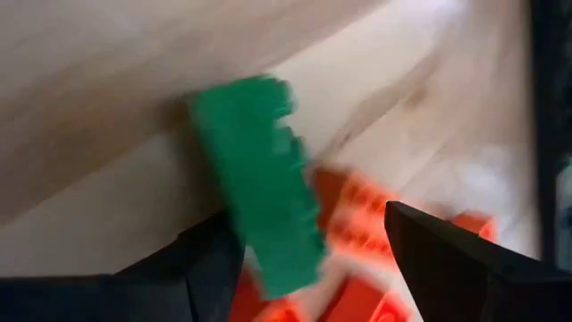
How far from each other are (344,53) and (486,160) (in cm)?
15.2

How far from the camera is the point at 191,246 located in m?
0.069

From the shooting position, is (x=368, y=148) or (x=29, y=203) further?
(x=368, y=148)

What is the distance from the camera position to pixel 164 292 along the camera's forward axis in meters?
0.054

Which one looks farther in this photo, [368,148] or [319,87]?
[368,148]

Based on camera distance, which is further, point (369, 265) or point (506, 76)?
point (506, 76)

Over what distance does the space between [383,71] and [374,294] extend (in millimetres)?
101

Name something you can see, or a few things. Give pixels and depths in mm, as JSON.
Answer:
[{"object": "green block", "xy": [259, 179], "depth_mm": 80}]

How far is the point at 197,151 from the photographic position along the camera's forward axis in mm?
91

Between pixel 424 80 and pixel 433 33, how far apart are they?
2.3 cm

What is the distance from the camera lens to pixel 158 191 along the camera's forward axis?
0.284 ft

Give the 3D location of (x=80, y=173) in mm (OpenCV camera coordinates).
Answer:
(-54, 3, 75)

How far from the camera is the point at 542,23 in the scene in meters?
0.212

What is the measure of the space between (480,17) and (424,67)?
0.189 ft

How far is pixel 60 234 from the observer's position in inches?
2.97

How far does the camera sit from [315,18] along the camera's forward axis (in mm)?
105

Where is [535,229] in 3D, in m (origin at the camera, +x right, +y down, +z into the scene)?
(0.256, 0.069, 0.298)

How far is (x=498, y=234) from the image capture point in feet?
0.794
